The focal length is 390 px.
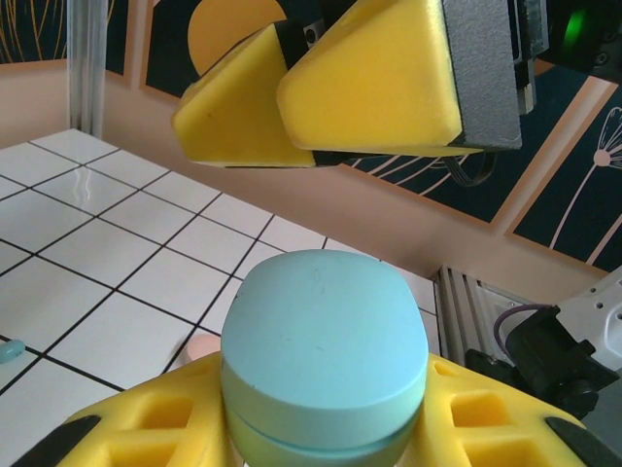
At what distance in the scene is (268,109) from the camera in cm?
14.5

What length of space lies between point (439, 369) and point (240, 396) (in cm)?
4.2

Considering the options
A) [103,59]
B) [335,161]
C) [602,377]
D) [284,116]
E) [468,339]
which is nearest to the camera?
[284,116]

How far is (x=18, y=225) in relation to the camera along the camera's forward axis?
45.4 cm

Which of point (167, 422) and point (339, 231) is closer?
point (167, 422)

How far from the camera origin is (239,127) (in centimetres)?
13.7

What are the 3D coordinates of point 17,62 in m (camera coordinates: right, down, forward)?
(-0.429, -0.254, 0.560)

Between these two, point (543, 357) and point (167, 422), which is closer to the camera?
point (167, 422)

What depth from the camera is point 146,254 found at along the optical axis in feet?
1.60

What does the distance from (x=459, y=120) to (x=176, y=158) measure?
72.0 centimetres

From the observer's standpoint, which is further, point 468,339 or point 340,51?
point 468,339

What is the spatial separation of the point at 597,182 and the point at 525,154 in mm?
120

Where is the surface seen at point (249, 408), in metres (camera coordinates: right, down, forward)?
(-0.010, 0.028, 0.062)

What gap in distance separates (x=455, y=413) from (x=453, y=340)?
1.742 ft

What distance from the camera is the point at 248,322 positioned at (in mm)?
71

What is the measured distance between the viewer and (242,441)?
2.62 inches

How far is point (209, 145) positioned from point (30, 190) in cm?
51.3

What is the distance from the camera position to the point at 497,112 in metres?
0.10

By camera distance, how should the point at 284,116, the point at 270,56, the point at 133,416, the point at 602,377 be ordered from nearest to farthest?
1. the point at 133,416
2. the point at 284,116
3. the point at 270,56
4. the point at 602,377

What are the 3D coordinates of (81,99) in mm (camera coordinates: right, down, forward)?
(-413, -246, 689)

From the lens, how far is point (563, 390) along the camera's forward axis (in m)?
0.37

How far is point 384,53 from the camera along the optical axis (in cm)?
8.0
